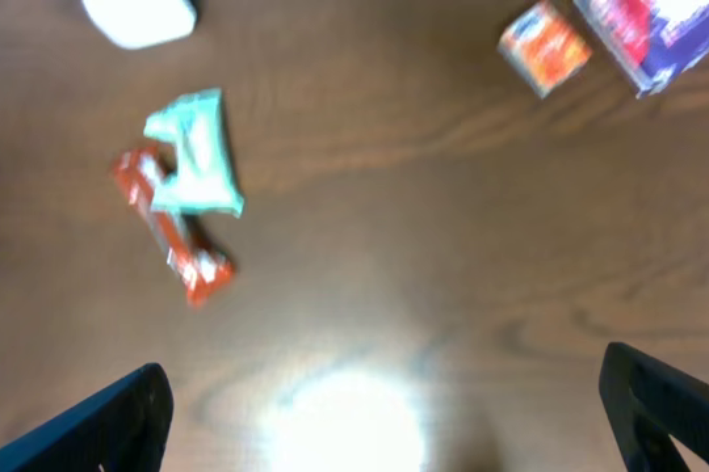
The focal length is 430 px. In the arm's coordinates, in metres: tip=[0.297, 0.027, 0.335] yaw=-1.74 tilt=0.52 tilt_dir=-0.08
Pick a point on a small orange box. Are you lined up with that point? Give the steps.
Small orange box: at (544, 50)
Spot straight below the gripper: (392, 299)
Error right in the picture ≈ 0.149 m
Error up in the picture ≈ 0.245 m
Picture right, in the arm's axes = (cos(yaw), sin(yaw)) = (cos(-1.74), sin(-1.74)) = (-0.168, -0.986)
Picture up, in the arm's axes = (-sin(yaw), cos(yaw)) = (0.986, -0.168)
Move = error right * picture right + error up * picture up = 0.149 * (-0.168, -0.986) + 0.245 * (0.986, -0.168) = (0.217, -0.188) m
New position = tip + move = (0.297, 0.027) + (0.217, -0.188) = (0.514, -0.161) m
Length of the move = sqrt(0.217^2 + (-0.188)^2) = 0.287 m
Lined up (within 0.02 m)? 0.287 >= 0.02, so no
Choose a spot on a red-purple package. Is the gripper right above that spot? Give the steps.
Red-purple package: at (658, 33)
Spot straight below the gripper: (392, 299)
Error right in the picture ≈ 0.240 m
Error up in the picture ≈ 0.243 m
Picture right, in the arm's axes = (cos(yaw), sin(yaw)) = (cos(-1.74), sin(-1.74)) = (-0.168, -0.986)
Picture up, in the arm's axes = (-sin(yaw), cos(yaw)) = (0.986, -0.168)
Move = error right * picture right + error up * picture up = 0.240 * (-0.168, -0.986) + 0.243 * (0.986, -0.168) = (0.199, -0.277) m
New position = tip + move = (0.297, 0.027) + (0.199, -0.277) = (0.496, -0.250) m
Length of the move = sqrt(0.199^2 + (-0.277)^2) = 0.341 m
Lined up (within 0.02 m)? 0.341 >= 0.02, so no
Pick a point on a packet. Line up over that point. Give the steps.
Packet: at (202, 268)
Spot straight below the gripper: (392, 299)
Error right in the picture ≈ -0.187 m
Error up in the picture ≈ 0.031 m
Picture right, in the arm's axes = (cos(yaw), sin(yaw)) = (cos(-1.74), sin(-1.74)) = (-0.168, -0.986)
Picture up, in the arm's axes = (-sin(yaw), cos(yaw)) = (0.986, -0.168)
Move = error right * picture right + error up * picture up = -0.187 * (-0.168, -0.986) + 0.031 * (0.986, -0.168) = (0.062, 0.179) m
New position = tip + move = (0.297, 0.027) + (0.062, 0.179) = (0.359, 0.206) m
Length of the move = sqrt(0.062^2 + 0.179^2) = 0.189 m
Lined up before moving (within 0.02 m)? 0.189 >= 0.02, so no
